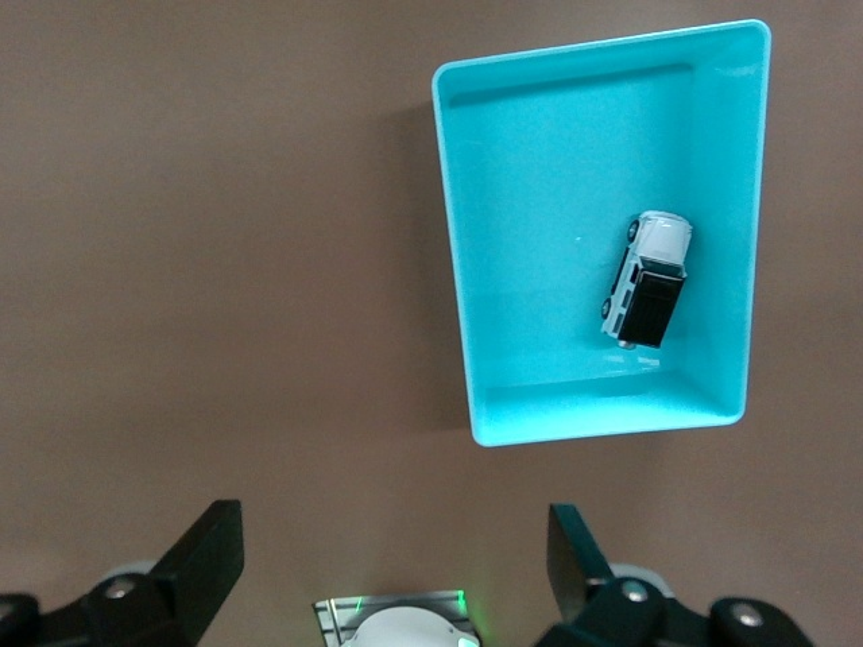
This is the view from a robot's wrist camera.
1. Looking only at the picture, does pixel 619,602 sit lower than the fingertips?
Yes.
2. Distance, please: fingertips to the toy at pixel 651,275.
Around 38.8 centimetres.
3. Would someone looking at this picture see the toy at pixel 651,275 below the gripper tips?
No.
